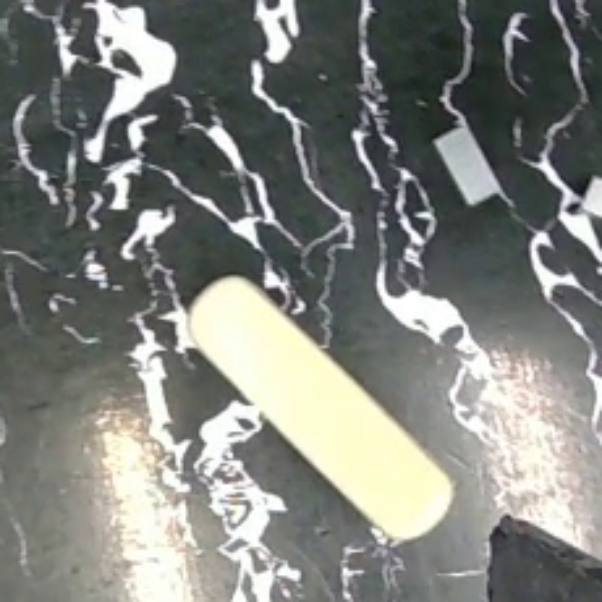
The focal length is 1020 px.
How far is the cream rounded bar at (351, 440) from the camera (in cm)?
32.4
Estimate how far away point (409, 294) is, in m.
0.365
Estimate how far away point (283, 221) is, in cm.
36.7
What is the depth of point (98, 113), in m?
0.370
